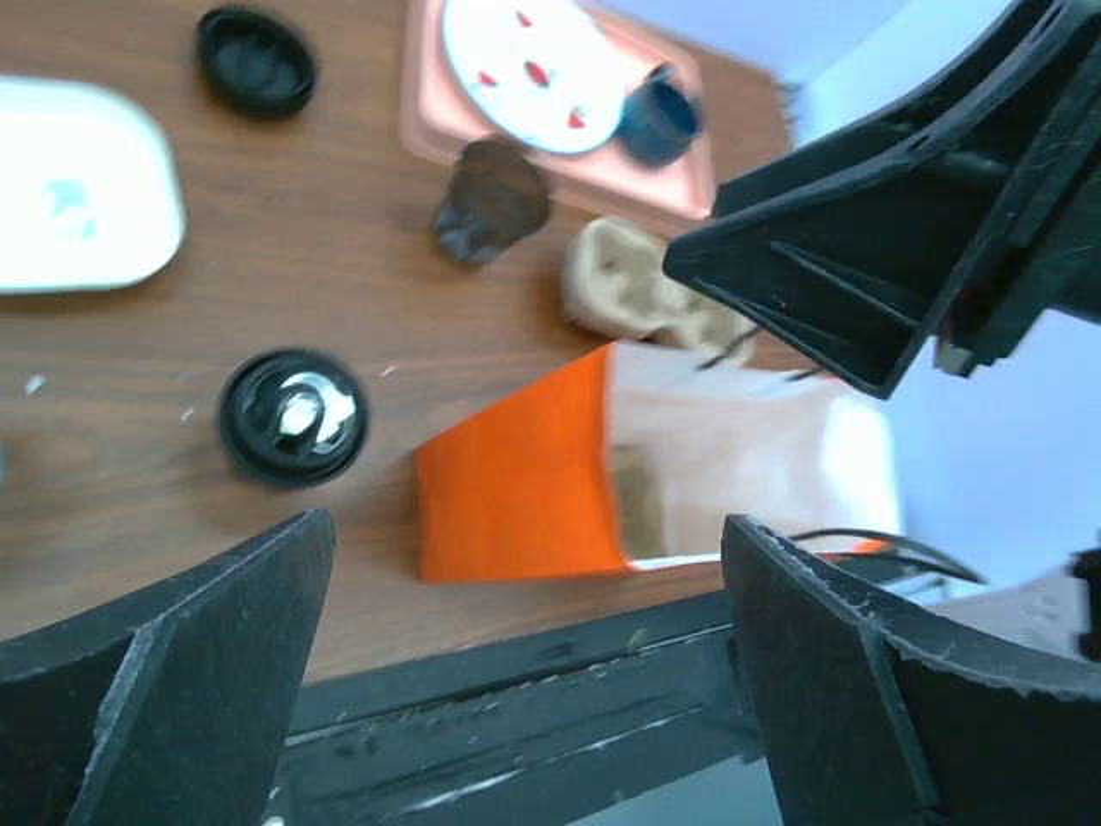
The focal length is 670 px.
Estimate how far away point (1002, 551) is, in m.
0.81
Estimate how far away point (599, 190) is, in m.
0.70
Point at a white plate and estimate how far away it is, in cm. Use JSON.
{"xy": [525, 69], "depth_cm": 68.3}
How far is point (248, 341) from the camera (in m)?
0.50
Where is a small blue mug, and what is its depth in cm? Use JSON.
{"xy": [659, 112], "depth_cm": 73.7}
